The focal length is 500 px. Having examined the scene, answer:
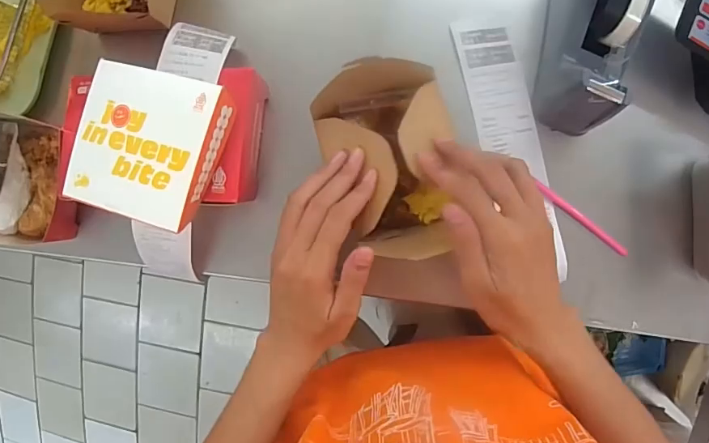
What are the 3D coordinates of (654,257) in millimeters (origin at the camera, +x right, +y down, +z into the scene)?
(324, 27, 470)

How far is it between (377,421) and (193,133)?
23.7cm

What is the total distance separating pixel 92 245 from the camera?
1.460ft

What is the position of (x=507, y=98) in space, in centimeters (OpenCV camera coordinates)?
(13.6, -11.6, 43.0)

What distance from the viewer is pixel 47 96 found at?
0.426 meters

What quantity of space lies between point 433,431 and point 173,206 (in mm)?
232

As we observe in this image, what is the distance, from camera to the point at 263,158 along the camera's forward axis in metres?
0.442

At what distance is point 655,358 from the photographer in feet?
3.379

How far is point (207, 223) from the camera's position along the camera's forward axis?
44.1 centimetres

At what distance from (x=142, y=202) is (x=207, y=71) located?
0.117 meters

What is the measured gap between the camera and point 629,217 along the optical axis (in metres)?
0.497

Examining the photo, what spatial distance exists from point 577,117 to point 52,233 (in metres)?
0.506

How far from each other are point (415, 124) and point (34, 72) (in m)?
0.383

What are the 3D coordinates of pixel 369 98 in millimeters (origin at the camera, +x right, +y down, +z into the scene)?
(10, -94, 372)

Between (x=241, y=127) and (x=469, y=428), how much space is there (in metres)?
0.276

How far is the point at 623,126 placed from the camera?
19.11 inches

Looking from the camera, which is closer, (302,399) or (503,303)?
(503,303)

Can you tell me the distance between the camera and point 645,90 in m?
0.458

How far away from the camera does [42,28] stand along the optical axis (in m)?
0.414
